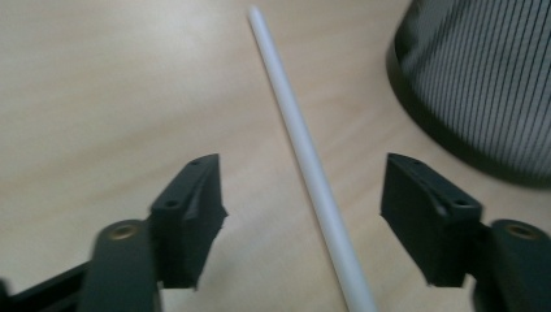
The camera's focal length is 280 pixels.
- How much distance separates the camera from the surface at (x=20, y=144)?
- Close to 151 mm.
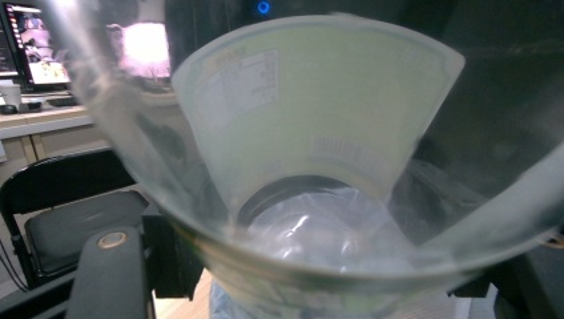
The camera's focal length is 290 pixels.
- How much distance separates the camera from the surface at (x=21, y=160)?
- Close to 1175 mm.
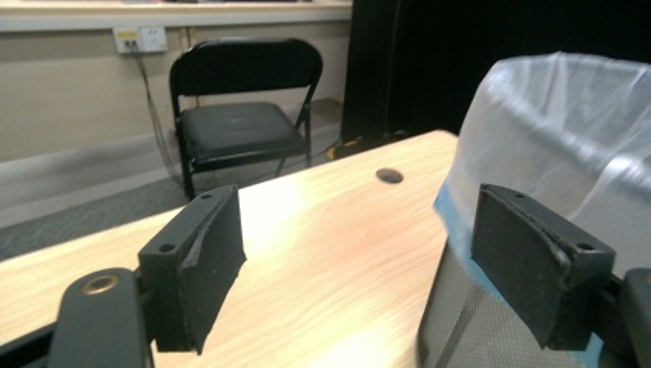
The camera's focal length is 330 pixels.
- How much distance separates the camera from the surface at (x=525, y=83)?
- Close to 242 mm.
